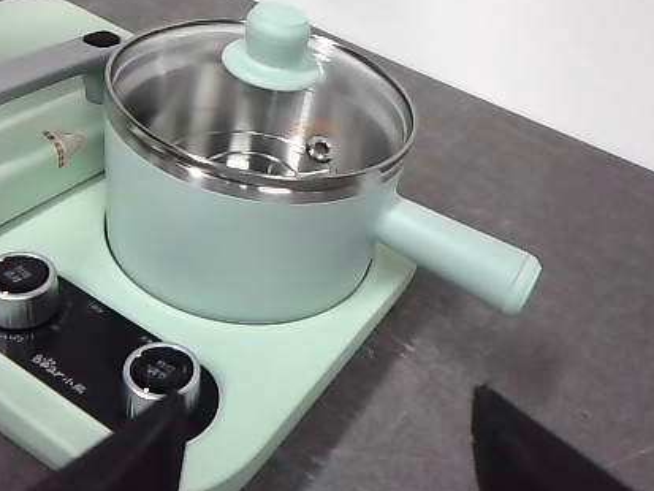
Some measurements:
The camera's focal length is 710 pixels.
the lid at (268,94) longest dimension - 15.5 centimeters
the lid at (268,94) depth from viewpoint - 37.8 centimeters
